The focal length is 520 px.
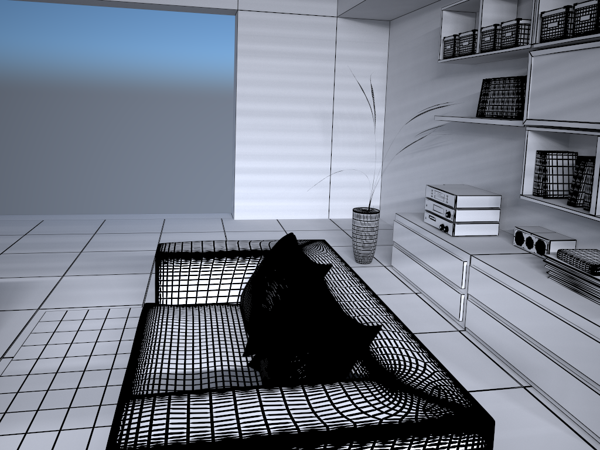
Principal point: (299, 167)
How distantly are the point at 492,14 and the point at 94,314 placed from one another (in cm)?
311

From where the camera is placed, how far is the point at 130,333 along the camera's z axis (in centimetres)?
280

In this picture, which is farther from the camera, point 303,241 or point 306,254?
point 303,241

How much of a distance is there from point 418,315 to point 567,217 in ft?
3.42

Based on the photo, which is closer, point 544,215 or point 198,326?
point 198,326

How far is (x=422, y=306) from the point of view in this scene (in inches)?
131

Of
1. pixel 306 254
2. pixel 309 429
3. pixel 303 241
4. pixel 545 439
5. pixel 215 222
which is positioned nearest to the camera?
pixel 309 429

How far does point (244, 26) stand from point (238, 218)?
2046 millimetres

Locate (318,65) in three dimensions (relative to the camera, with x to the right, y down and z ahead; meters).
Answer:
(0.20, -1.10, 5.60)

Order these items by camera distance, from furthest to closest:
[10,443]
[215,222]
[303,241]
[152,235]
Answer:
[215,222] → [152,235] → [303,241] → [10,443]

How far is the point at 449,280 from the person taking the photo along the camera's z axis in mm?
3138

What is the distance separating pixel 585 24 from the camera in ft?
8.07

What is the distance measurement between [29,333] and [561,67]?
3.10 m

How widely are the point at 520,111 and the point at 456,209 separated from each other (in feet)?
2.37

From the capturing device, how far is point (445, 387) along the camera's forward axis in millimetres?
1345

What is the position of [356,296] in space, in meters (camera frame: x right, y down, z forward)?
(0.22, 0.49, 1.97)

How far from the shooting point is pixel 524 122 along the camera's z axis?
2.87 m

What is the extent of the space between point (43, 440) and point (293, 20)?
449 cm

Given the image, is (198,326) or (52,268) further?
(52,268)

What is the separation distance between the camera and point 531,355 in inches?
93.6

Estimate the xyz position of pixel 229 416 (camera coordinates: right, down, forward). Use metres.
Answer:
(-0.16, 0.57, 1.18)

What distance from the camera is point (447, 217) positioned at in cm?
336

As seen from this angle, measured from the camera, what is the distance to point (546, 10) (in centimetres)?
281
